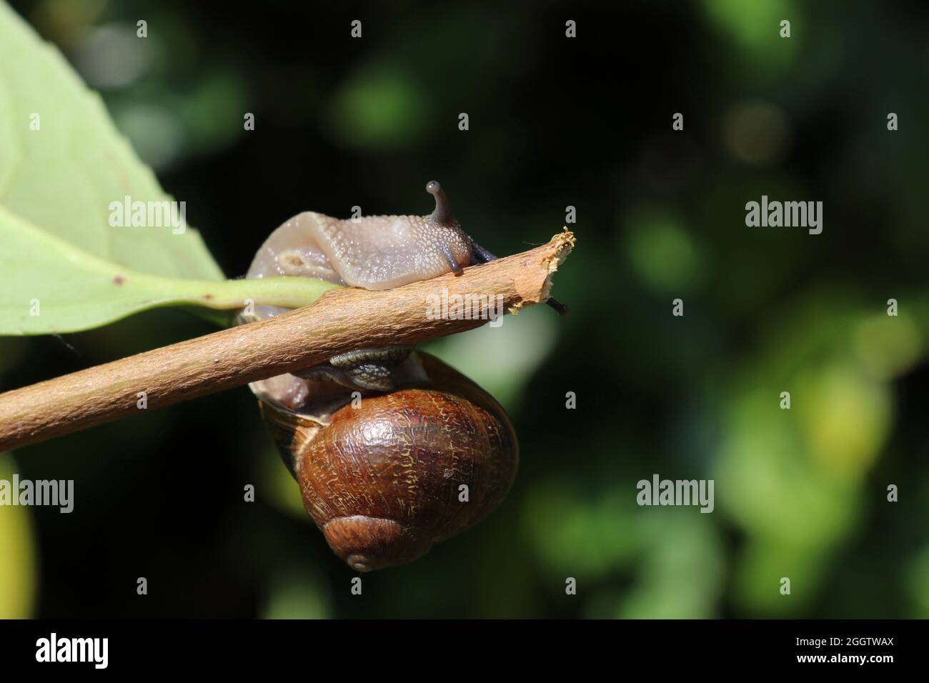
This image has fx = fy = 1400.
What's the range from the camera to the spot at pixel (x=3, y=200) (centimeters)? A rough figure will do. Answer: 16 cm from the camera.
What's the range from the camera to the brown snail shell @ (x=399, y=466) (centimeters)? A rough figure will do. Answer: 14 cm from the camera.
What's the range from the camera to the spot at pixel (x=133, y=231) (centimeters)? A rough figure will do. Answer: 16 cm from the camera.
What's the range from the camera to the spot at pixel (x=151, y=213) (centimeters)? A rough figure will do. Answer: 16 cm from the camera.
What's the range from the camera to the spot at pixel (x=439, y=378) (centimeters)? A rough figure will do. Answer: 15 cm from the camera.
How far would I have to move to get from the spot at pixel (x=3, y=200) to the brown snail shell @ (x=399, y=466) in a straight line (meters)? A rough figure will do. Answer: roughly 0.06 m
